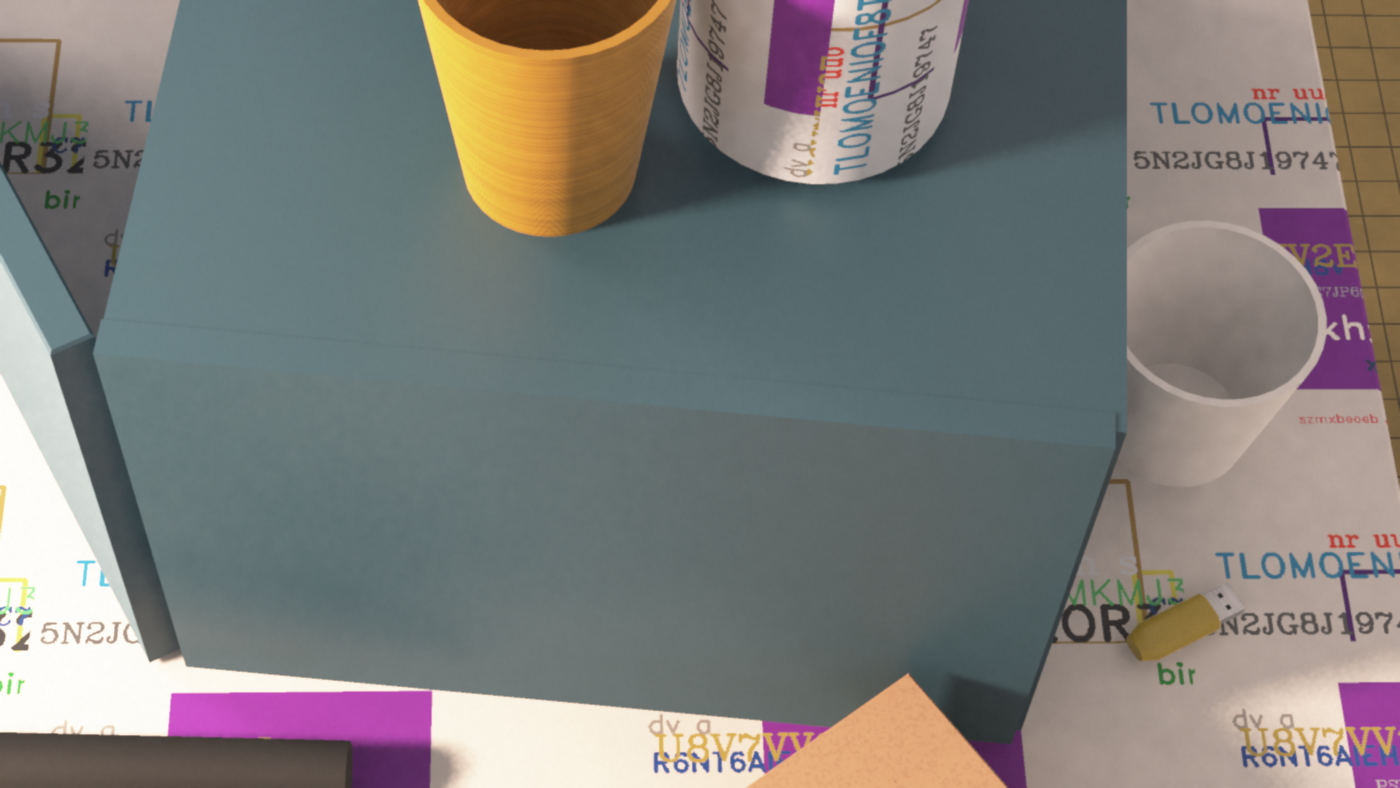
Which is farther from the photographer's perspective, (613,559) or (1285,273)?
(1285,273)

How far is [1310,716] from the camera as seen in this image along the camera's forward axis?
960 millimetres

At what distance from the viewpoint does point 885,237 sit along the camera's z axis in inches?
31.58

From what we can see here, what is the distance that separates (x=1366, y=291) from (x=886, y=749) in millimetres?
1023

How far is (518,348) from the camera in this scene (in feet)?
2.55

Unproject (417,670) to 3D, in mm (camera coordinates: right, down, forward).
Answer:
(-100, 98, 938)

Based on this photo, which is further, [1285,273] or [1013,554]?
[1285,273]

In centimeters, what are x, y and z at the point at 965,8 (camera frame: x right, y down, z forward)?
(7.8, -11.4, 77.8)

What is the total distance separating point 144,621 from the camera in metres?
0.92

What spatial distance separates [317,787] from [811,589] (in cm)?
18.8

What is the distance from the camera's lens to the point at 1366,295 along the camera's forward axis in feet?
5.92

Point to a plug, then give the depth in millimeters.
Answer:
(1184, 623), 967 millimeters

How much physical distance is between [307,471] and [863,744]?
20.8cm

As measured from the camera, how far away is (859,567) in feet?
2.77

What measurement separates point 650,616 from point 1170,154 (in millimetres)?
341

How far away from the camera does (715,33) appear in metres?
0.77

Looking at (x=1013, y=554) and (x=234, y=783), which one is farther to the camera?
(x=234, y=783)

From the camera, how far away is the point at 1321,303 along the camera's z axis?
3.140ft
